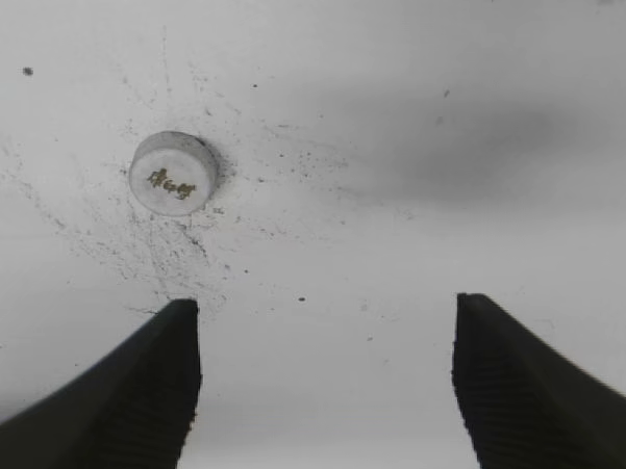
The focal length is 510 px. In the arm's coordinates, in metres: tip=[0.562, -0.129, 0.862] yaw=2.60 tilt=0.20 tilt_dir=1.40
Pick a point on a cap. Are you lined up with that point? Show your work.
Cap: at (174, 177)
Where the gripper would land: (309, 164)
Offset right in the image: about -0.047 m
Offset up in the image: about 0.003 m
Image right, in the arm's axes = (cos(yaw), sin(yaw)) = (cos(2.60), sin(2.60)) = (-0.857, 0.516)
Image up, in the arm's axes = (-sin(yaw), cos(yaw)) = (-0.516, -0.857)
Move = offset right * image right + offset up * image up = -0.047 * (-0.857, 0.516) + 0.003 * (-0.516, -0.857) = (0.039, -0.027) m
Goal = tip + move = (0.562, -0.129) + (0.039, -0.027) = (0.601, -0.156) m
Length of the move = sqrt(0.039^2 + (-0.027)^2) = 0.047 m
Lined up (within 0.02 m)? 0.047 >= 0.02, so no
